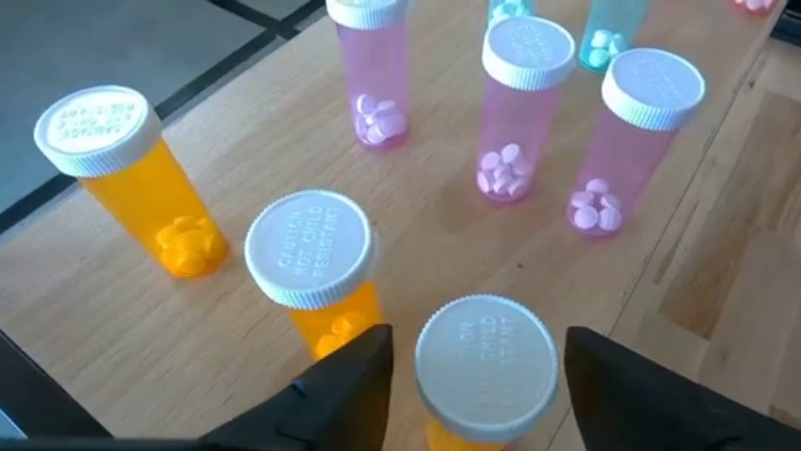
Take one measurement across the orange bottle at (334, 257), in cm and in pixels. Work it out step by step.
Real size ≈ 2.5 cm
Edges: (270, 297), (373, 234)
Size in pixels = √((373 - 270)² + (297 - 234)²) = 121 px
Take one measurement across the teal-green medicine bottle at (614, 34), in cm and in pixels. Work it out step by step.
Real size ≈ 2.3 cm
Edges: (587, 27), (633, 39)
Size in pixels = √((633 - 587)² + (39 - 27)²) = 48 px
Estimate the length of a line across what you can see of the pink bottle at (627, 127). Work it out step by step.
Real size ≈ 6.3 cm
Edges: (570, 222), (673, 54)
Size in pixels = √((673 - 570)² + (222 - 54)²) = 197 px
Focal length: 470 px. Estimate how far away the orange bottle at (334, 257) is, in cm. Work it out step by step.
Distance = focal length · real size / size in pixels = 470 · 2.5 / 121 = 9.7 cm
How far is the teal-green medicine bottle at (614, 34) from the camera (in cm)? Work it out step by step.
Distance = focal length · real size / size in pixels = 470 · 2.3 / 48 = 22.5 cm
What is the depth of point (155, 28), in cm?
189.1
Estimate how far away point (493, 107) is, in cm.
14.8
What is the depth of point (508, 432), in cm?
8.2
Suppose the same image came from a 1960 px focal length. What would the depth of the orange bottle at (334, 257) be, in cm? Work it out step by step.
Distance = focal length · real size / size in pixels = 1960 · 2.5 / 121 = 40.5 cm
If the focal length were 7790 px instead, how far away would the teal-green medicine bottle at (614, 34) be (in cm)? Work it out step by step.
Distance = focal length · real size / size in pixels = 7790 · 2.3 / 48 = 373.3 cm
